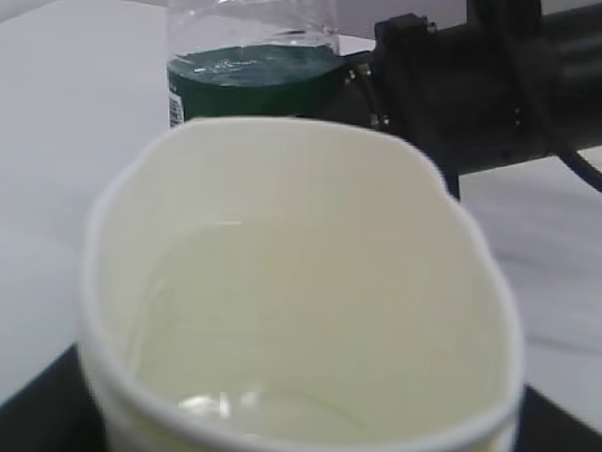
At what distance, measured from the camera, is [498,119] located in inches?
9.15

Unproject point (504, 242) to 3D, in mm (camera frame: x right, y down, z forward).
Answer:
(102, 8, 331)

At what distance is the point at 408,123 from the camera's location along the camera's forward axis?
231mm

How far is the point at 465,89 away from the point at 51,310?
179 mm

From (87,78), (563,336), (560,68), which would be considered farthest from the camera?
(87,78)

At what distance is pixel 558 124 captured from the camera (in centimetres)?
23.5

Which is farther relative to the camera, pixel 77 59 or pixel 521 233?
pixel 77 59

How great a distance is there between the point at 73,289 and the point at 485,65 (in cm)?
18.4

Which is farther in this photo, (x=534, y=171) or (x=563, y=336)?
(x=534, y=171)

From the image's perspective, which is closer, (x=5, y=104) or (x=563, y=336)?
(x=563, y=336)

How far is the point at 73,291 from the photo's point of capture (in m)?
0.264

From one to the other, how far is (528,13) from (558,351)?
0.135 meters

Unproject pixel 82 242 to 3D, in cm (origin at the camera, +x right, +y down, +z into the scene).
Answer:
(-10.0, 0.8, 29.1)

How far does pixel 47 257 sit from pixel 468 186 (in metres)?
0.232

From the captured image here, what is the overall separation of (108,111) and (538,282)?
0.886ft

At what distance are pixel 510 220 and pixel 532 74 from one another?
0.136 metres

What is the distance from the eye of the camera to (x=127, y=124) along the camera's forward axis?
1.274ft

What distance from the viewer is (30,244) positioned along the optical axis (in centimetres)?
28.6

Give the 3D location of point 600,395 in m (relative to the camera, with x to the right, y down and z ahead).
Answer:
(0.111, 0.063, 0.254)

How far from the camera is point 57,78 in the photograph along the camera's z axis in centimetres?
43.9

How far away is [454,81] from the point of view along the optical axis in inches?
9.07

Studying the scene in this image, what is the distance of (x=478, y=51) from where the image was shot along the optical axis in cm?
23.2

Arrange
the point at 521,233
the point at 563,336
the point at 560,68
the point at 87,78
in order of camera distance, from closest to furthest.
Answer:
the point at 560,68 < the point at 563,336 < the point at 521,233 < the point at 87,78
